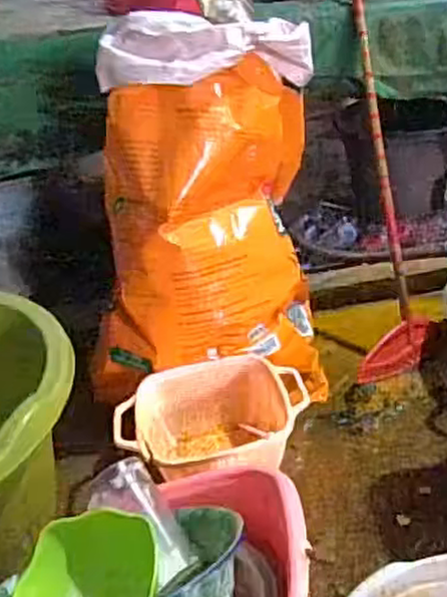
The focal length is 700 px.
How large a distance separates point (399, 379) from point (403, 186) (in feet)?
2.172

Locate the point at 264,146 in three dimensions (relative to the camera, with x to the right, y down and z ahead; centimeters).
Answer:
(6.7, -24.7, 113.1)

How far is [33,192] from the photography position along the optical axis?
1.408 metres

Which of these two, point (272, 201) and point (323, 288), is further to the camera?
point (323, 288)

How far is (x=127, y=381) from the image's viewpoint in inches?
46.69

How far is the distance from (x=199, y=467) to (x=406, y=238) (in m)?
0.817

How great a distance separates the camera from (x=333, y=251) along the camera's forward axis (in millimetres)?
1593

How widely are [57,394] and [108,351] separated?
28.3 cm

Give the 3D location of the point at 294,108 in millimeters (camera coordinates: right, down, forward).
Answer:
(117, -314, 1142)

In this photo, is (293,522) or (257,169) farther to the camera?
(257,169)

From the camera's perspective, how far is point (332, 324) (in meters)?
1.534

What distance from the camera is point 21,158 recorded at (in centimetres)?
137.8

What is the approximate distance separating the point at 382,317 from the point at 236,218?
0.518m

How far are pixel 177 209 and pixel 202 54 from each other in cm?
22.9

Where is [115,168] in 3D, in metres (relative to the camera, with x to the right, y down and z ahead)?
(-0.174, -0.213, 1.157)

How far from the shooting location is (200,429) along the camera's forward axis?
1184 mm

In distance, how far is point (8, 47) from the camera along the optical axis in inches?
50.63

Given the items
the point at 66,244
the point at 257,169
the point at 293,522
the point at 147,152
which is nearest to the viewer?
the point at 293,522

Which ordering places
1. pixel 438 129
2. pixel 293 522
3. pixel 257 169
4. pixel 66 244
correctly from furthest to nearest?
pixel 438 129
pixel 66 244
pixel 257 169
pixel 293 522

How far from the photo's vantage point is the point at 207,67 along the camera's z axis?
3.296 ft

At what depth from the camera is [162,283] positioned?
1095 millimetres

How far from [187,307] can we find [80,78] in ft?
1.713

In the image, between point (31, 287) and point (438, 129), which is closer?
point (31, 287)
